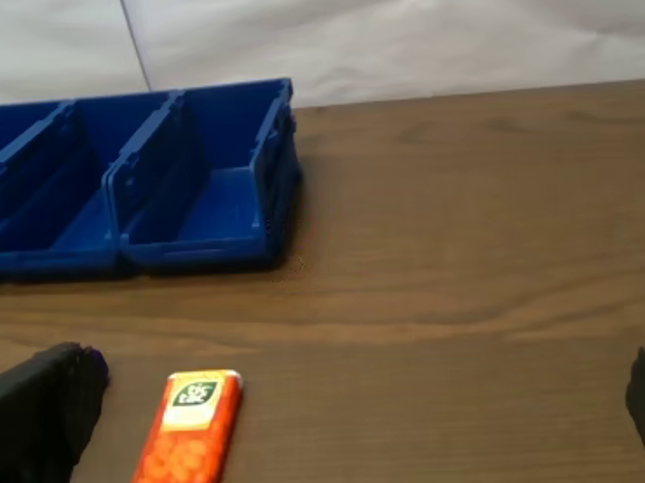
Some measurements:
What lateral correction lines the TCP up with the blue tray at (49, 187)? No need to be exact. Tell me briefly. Answer: For the blue tray: 258 mm left.
